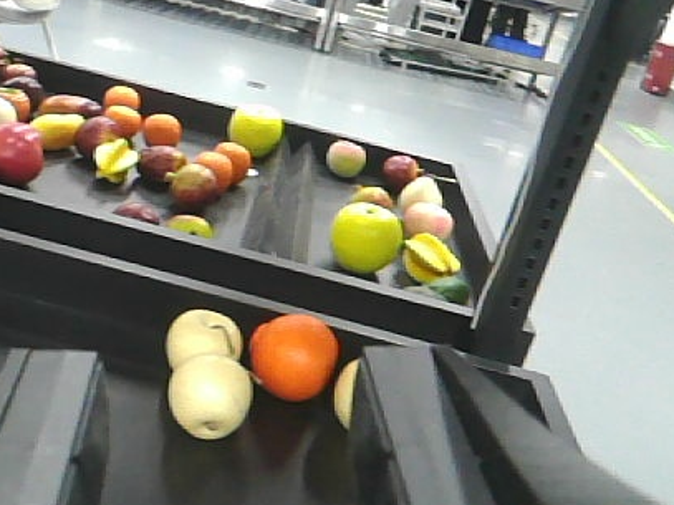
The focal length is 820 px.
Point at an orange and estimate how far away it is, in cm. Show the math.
Position in the image: (292, 345)
Edge pixels: (250, 357), (337, 357)
Size in the image = 337 - 250 = 87 px
Actual size ≈ 9.2 cm
Distance from the camera = focal length × actual size / size in the image = 820 × 9.2 / 87 = 86.7 cm
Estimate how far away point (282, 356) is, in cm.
85.8
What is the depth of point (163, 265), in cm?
106.5
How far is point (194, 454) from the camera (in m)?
0.783
